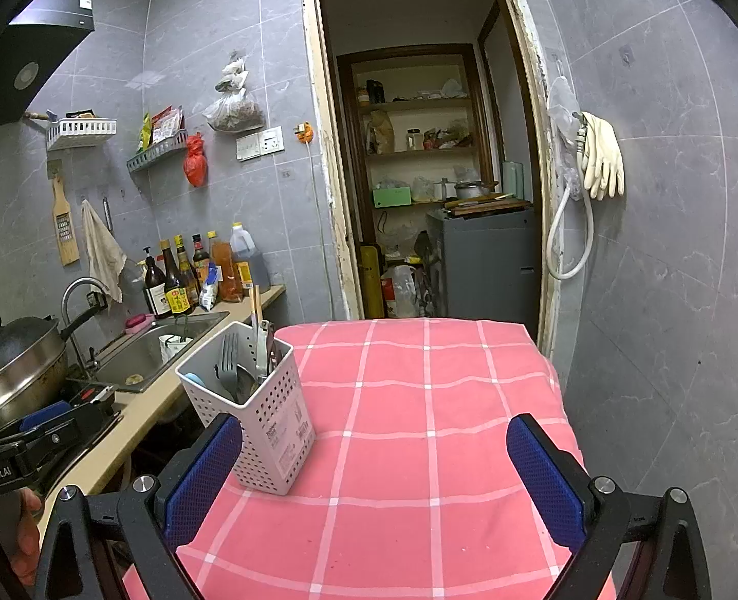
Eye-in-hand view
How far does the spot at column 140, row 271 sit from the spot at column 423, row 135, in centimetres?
197.3 centimetres
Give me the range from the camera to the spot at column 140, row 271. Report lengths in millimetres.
955 millimetres
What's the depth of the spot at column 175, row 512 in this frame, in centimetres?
5.4 centimetres
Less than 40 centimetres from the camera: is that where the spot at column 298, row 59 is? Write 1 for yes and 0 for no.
0
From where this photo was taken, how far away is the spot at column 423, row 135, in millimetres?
2048 millimetres
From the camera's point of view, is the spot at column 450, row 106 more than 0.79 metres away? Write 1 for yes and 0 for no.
1
